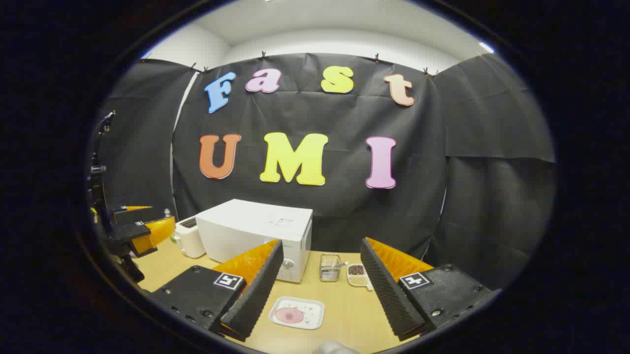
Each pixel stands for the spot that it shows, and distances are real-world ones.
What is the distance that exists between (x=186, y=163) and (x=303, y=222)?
81.7 cm

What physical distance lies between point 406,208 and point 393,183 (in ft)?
0.619

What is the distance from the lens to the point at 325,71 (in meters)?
0.692

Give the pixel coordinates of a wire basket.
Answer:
(330, 267)

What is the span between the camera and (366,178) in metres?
0.763

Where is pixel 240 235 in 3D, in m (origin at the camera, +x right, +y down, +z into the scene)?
(-0.236, 0.191, 0.424)

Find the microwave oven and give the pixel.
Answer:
(256,233)

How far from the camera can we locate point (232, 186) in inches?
31.03

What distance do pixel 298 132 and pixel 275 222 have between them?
531mm

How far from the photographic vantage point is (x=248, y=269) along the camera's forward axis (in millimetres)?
86

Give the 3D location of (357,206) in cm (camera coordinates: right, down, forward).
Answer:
(21.4, 14.9, 78.5)

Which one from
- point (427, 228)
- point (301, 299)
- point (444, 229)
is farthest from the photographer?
point (427, 228)

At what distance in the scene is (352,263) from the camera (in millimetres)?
597

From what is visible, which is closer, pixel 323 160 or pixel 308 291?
pixel 308 291

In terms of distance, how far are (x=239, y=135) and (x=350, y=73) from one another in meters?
0.750

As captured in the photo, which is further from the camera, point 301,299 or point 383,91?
point 383,91

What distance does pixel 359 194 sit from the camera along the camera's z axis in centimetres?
77.7

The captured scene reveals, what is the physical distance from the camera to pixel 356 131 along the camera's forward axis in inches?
29.33

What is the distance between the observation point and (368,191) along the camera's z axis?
2.520 ft
